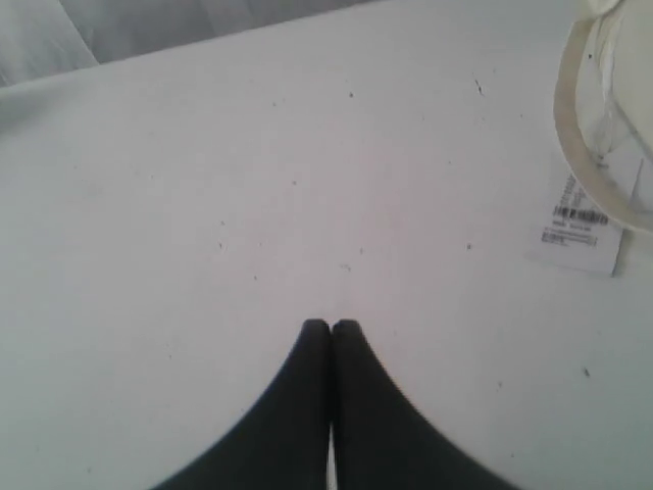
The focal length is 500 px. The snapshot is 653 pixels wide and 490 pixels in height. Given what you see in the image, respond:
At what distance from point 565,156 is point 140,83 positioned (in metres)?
0.466

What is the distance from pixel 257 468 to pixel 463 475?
0.083ft

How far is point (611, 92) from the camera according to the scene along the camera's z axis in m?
0.300

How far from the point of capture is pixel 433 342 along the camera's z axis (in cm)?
24.7

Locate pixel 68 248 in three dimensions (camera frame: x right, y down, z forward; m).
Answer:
(-0.193, 0.020, 0.382)

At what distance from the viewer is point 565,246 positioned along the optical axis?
0.271 metres

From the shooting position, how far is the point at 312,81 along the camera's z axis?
499mm

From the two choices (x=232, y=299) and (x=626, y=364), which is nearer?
(x=626, y=364)

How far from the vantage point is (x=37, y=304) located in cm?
34.1

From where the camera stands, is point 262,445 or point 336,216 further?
point 336,216

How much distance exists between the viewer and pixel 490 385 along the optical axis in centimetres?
22.5

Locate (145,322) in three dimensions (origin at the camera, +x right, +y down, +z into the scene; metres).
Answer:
(-0.108, 0.060, 0.305)

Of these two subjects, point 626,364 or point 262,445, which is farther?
point 626,364

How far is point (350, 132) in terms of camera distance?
415 millimetres

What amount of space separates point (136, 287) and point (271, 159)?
5.79 inches

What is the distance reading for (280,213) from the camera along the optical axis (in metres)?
0.353

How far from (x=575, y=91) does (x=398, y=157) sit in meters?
0.121
